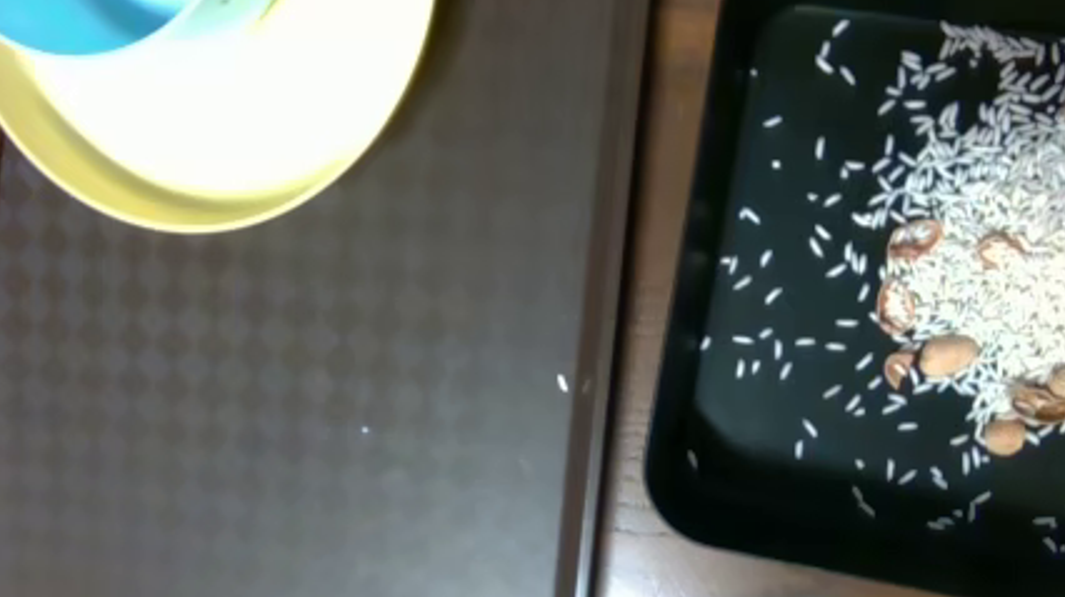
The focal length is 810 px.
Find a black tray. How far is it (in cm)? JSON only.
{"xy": [761, 500], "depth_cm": 29.1}
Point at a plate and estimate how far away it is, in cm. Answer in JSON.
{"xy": [193, 133], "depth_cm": 30.2}
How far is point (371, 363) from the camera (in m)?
0.308
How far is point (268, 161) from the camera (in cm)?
30.0
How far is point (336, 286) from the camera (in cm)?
30.5
